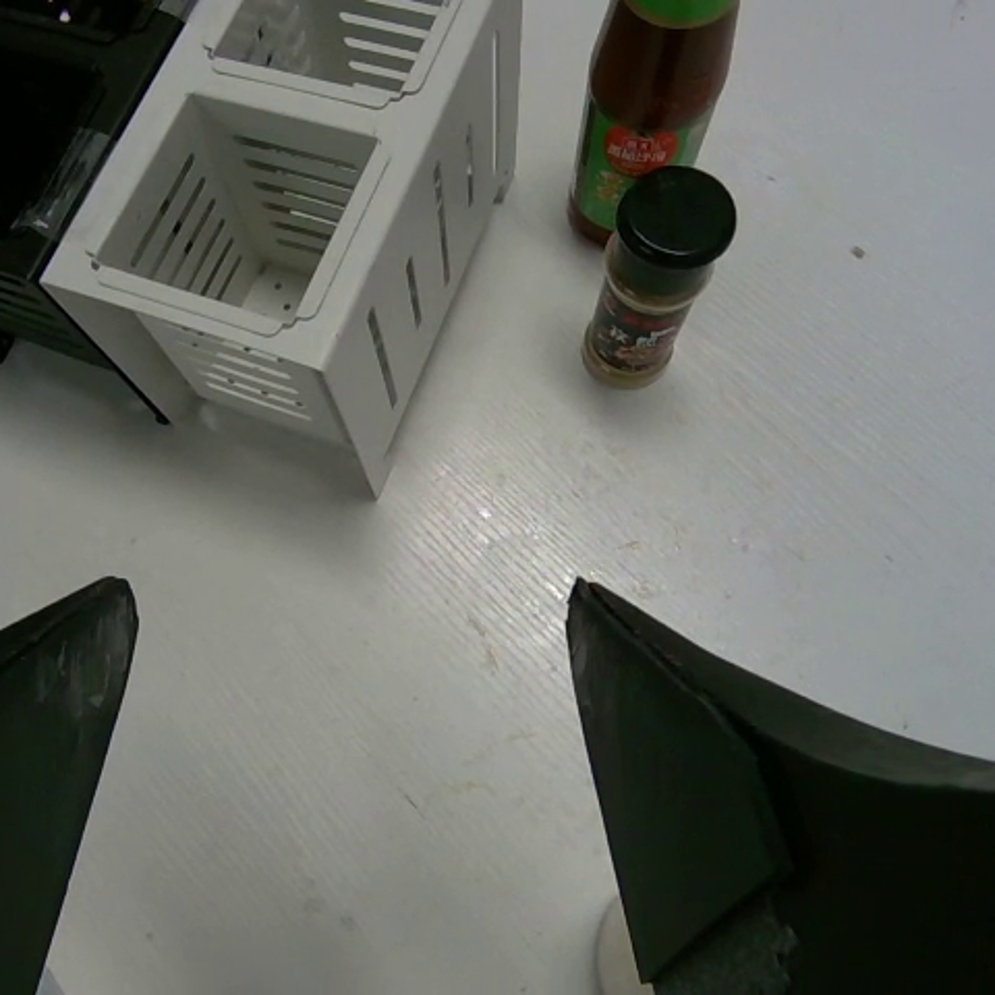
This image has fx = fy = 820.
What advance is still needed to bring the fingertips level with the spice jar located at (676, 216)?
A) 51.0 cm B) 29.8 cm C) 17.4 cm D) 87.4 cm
C)
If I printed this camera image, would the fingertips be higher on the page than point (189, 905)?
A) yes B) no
A)
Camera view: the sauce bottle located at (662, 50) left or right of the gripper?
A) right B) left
A)
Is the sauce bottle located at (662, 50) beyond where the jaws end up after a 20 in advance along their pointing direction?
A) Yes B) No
B)
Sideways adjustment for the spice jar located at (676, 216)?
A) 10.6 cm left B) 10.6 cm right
B)
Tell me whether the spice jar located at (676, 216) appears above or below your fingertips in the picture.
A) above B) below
A)
